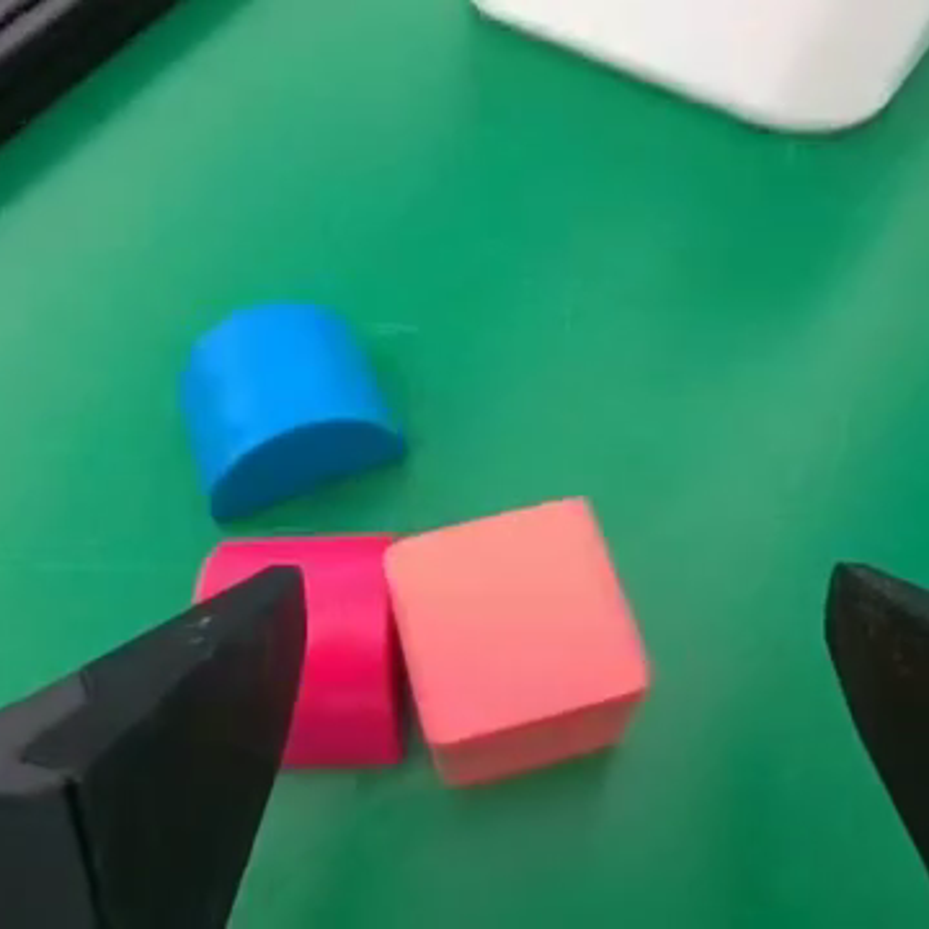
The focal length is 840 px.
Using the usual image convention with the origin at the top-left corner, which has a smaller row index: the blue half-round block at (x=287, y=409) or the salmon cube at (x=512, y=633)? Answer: the blue half-round block
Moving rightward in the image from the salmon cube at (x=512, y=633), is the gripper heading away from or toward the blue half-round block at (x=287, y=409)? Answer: away from
